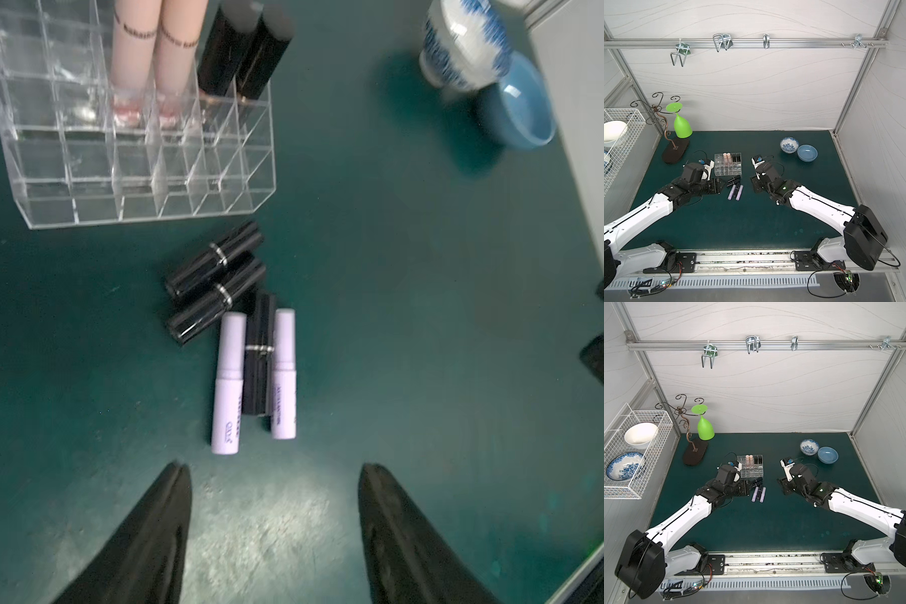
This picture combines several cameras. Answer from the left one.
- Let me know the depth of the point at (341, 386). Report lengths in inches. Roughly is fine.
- 11 in.
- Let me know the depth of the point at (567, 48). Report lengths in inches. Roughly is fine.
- 24 in.
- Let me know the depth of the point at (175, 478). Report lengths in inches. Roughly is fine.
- 3 in.
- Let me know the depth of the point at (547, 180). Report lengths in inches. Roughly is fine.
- 21 in.
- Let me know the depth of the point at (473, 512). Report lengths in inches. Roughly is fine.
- 13 in.
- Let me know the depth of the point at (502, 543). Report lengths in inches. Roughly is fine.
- 13 in.
